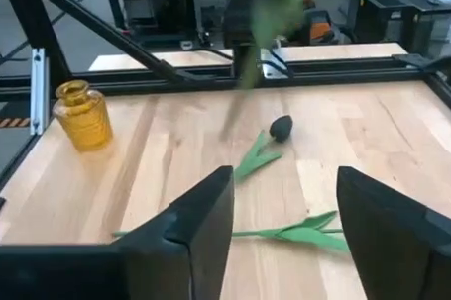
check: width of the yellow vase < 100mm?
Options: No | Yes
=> Yes
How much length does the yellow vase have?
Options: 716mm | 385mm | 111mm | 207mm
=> 111mm
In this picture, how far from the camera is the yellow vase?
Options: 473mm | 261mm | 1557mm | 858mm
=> 473mm
